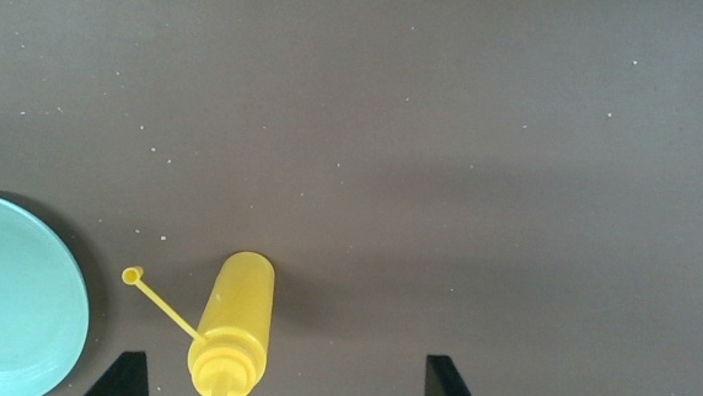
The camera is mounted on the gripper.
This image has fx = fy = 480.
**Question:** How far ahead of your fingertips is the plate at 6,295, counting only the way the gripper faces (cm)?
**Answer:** Still 24.7 cm.

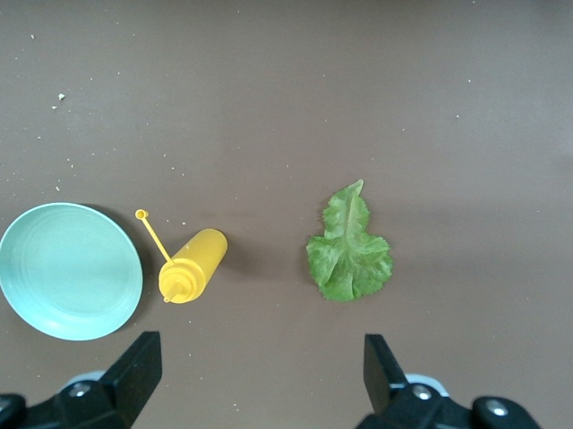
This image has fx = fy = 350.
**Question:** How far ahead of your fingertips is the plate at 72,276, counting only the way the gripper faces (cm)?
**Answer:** Still 32.4 cm.

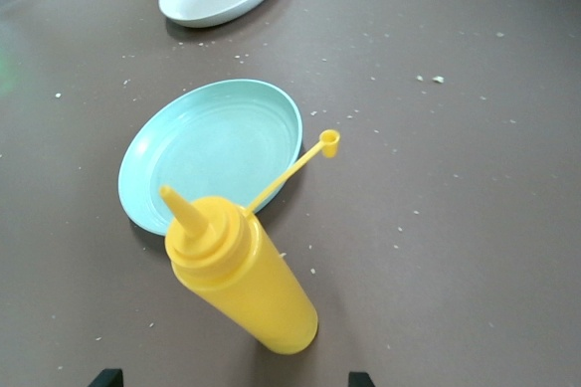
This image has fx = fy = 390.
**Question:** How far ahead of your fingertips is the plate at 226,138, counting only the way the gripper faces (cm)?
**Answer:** Still 26.5 cm.

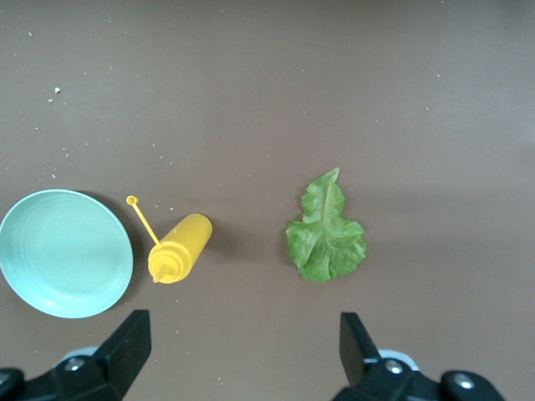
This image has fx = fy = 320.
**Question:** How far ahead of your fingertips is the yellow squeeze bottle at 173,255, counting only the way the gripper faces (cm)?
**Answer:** Still 17.5 cm.

